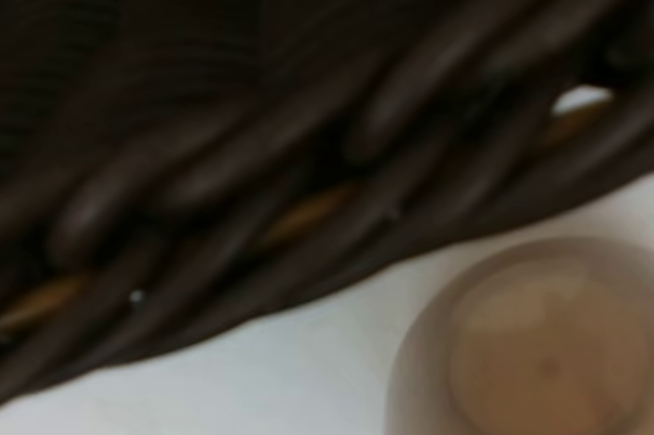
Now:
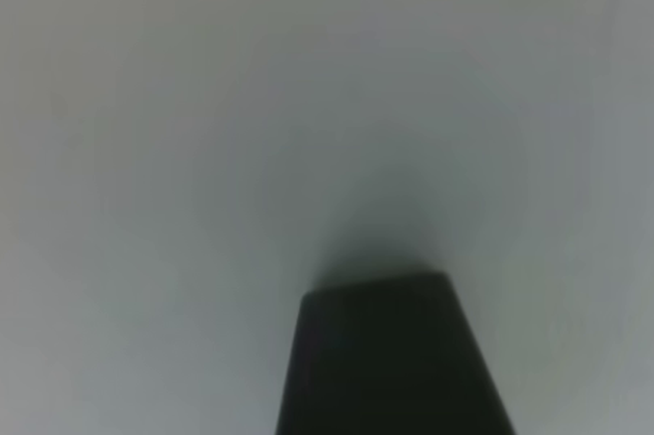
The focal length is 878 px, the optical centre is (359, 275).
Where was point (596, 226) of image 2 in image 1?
out of view
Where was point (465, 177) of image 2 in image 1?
out of view
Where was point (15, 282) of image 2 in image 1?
out of view
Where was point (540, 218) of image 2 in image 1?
out of view
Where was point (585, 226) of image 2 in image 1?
out of view
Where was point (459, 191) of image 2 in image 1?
out of view
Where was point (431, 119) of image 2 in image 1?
out of view
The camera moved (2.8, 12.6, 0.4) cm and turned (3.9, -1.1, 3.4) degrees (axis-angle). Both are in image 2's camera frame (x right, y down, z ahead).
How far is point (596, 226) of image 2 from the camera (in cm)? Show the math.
Match in image 1: out of view, so can't triangulate
Estimated depth ≈ 18.6 cm
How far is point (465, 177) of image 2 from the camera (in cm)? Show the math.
Match in image 1: out of view, so can't triangulate
Estimated depth ≈ 18.3 cm
